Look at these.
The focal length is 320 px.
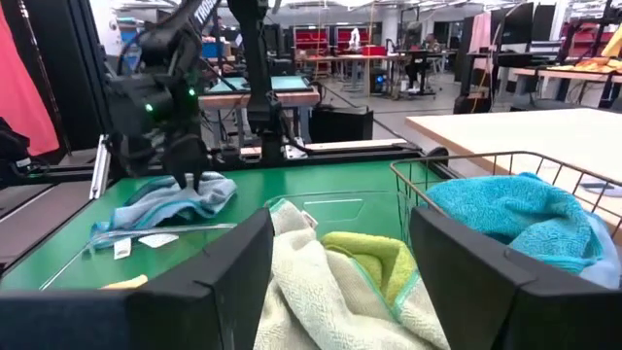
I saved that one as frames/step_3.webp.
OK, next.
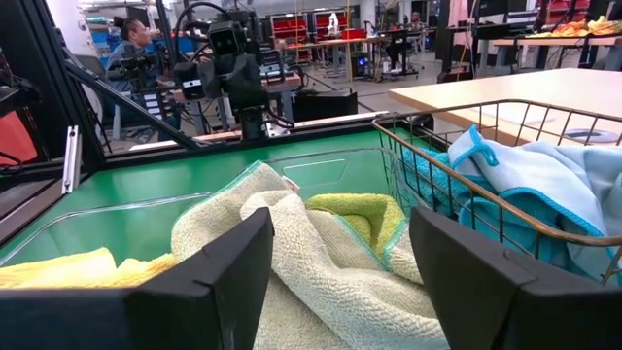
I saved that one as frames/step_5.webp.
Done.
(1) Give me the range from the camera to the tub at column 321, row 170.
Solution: 37.8 centimetres
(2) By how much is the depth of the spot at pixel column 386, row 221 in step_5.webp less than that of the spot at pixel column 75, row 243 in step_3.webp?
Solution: 19.6 centimetres
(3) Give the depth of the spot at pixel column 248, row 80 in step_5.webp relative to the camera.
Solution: 54.4 centimetres
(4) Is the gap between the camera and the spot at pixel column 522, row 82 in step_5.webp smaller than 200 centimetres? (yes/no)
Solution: yes
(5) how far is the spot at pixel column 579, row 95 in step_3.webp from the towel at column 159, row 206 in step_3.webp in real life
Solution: 426.7 centimetres
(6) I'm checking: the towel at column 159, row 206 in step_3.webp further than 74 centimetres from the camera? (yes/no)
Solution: no
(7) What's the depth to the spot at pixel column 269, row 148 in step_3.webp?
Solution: 79.0 centimetres
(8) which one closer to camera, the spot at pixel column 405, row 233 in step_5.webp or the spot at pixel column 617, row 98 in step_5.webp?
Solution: the spot at pixel column 405, row 233 in step_5.webp
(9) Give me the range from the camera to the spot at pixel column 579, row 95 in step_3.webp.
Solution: 330.0 centimetres
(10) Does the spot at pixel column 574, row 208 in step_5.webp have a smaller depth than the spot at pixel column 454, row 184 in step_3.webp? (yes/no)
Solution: yes
